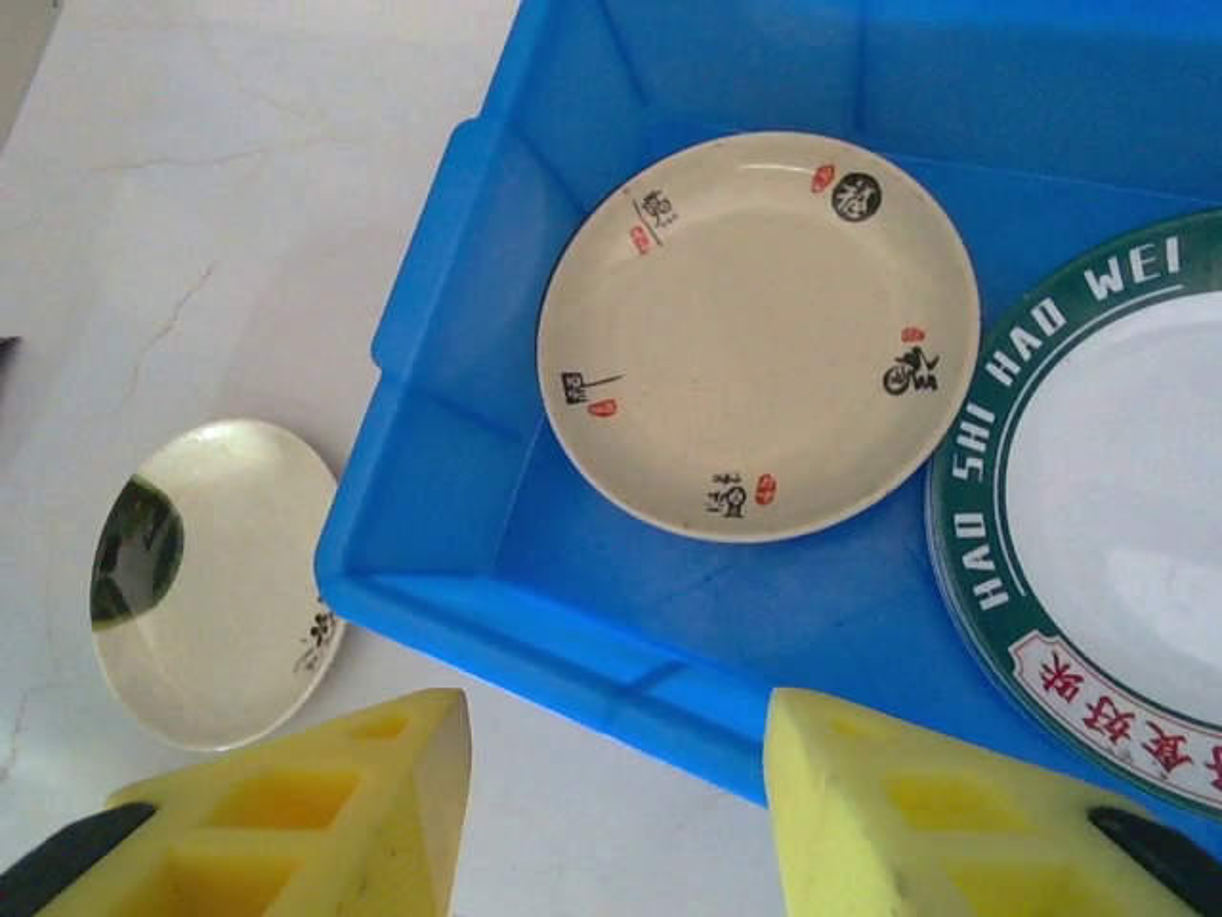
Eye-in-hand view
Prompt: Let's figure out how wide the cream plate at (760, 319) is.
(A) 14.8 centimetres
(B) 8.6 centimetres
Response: (A) 14.8 centimetres

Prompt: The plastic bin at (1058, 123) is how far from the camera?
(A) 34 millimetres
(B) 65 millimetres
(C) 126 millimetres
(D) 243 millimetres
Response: (D) 243 millimetres

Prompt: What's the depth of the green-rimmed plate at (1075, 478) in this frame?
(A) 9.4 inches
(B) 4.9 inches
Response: (A) 9.4 inches

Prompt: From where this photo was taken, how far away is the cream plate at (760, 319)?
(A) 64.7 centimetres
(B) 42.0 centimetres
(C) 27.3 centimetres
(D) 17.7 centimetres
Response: (C) 27.3 centimetres

